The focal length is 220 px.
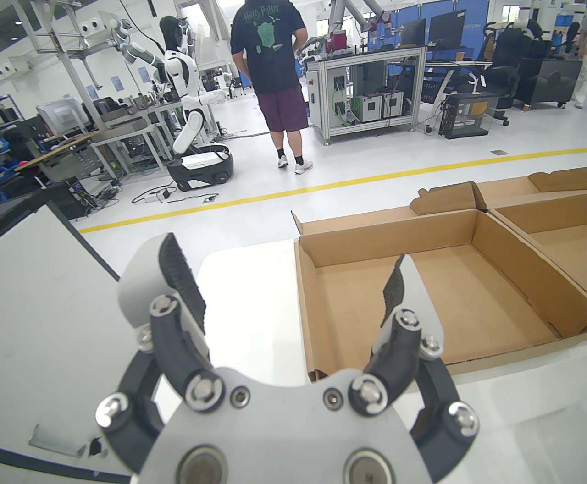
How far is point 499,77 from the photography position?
2346 millimetres

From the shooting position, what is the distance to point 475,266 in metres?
0.34

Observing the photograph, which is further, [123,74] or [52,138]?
[123,74]

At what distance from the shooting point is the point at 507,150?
2020 mm

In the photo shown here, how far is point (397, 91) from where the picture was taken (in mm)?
2598

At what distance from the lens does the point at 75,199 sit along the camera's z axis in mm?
2502

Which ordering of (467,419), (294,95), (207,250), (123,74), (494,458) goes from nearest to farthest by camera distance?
(467,419)
(494,458)
(207,250)
(294,95)
(123,74)

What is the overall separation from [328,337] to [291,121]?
205.8 centimetres

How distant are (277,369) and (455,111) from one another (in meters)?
3.18

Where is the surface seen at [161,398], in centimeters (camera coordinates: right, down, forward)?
(-16.0, 19.8, 26.9)

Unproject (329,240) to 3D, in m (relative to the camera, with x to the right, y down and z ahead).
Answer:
(0.076, -0.007, 0.389)

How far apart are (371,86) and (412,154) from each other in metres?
1.31

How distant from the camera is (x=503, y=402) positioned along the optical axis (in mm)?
209

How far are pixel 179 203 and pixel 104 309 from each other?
6.820 feet

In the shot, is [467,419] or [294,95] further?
[294,95]

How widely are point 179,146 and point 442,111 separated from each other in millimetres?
3016

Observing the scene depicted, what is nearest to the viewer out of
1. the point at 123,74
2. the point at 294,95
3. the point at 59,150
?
the point at 294,95

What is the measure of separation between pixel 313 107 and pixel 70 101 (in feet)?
10.91

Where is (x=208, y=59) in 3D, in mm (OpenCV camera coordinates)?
(-1871, -4480, 5055)

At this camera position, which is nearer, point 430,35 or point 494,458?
point 494,458

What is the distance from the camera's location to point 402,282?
95 mm

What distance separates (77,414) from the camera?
0.34 m

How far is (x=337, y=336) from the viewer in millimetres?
301
